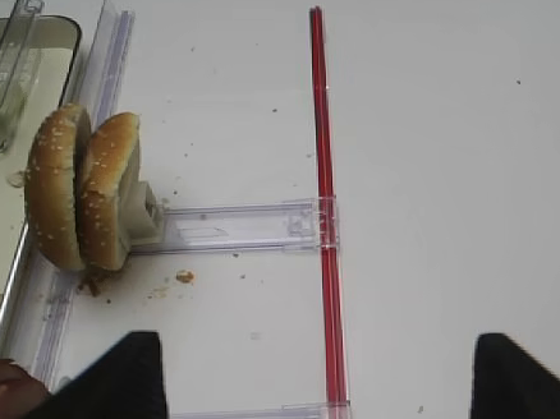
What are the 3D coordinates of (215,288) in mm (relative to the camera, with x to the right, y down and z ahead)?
(-39, 48, 386)

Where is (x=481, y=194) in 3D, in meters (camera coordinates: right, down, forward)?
(0.136, -0.010, 0.413)

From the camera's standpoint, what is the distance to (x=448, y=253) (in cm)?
38.8

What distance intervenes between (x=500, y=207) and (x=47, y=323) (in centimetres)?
29.2

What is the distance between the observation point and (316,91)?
1.585 ft

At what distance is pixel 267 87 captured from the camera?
1.604ft

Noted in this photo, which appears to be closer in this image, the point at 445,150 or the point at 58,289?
the point at 58,289

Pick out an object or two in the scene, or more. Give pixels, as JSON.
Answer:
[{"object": "clear holder", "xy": [246, 226]}]

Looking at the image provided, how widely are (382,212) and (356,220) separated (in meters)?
0.02

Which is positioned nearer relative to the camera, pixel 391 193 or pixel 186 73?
pixel 391 193

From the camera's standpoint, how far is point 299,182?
43.1 centimetres

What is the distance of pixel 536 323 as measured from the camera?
1.167 feet

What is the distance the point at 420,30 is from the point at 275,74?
130 millimetres

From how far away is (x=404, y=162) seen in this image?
0.43 m

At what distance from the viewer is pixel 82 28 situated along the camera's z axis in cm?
54.8

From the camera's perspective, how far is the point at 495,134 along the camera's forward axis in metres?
0.44

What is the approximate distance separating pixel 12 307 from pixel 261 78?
0.24 metres

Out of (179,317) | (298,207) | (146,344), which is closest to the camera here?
(146,344)
